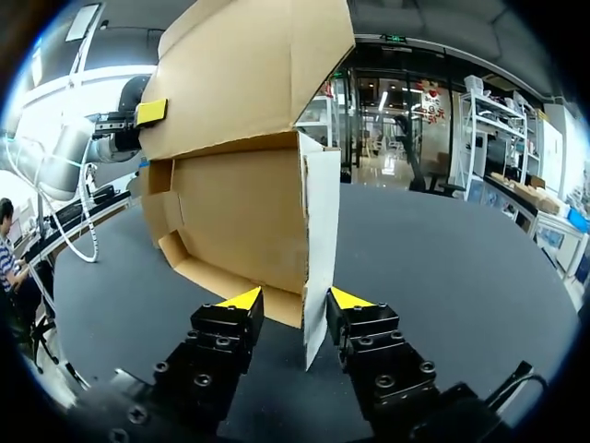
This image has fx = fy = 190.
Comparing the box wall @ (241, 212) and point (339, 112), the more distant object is point (339, 112).
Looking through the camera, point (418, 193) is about 1.5 feet away.
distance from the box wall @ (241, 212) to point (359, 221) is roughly 0.7 feet
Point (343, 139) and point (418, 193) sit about 7.8 feet from each other.
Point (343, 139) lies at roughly 8.4 feet from the camera.
